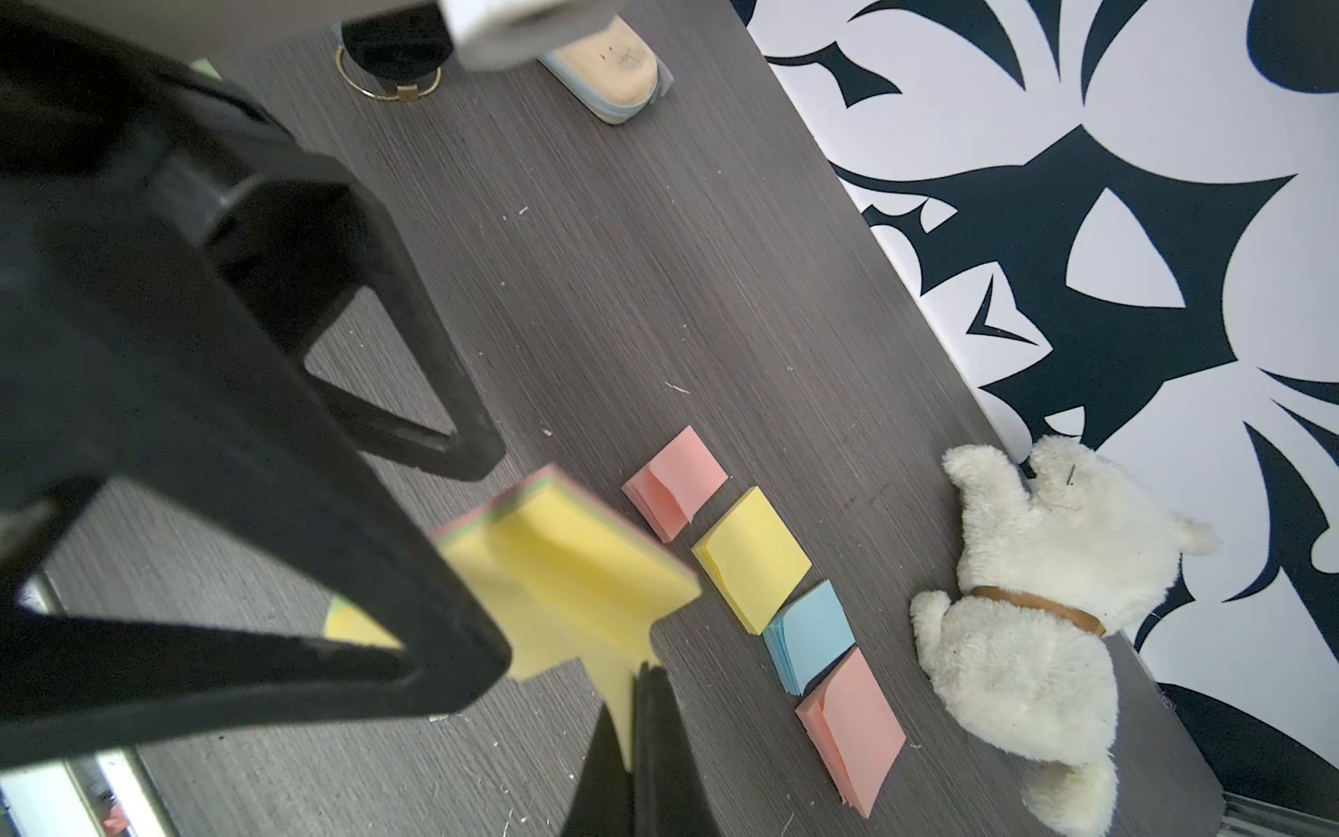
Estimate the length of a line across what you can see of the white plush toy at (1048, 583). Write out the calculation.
Actual span ~ 22.5 cm
Edges: (988, 741), (1098, 456)
Span in the image = sqrt((1098 - 988)**2 + (741 - 456)**2) = 305 px
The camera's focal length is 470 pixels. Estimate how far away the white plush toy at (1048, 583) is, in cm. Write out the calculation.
Distance from the camera = focal length * actual span / span in the image = 470 * 22.5 / 305 = 34.7 cm
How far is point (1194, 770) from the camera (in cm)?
50.3
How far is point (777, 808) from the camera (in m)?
0.334
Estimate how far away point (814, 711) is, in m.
0.346
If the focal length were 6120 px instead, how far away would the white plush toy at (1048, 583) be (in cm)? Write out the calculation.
Distance from the camera = focal length * actual span / span in the image = 6120 * 22.5 / 305 = 451.5 cm
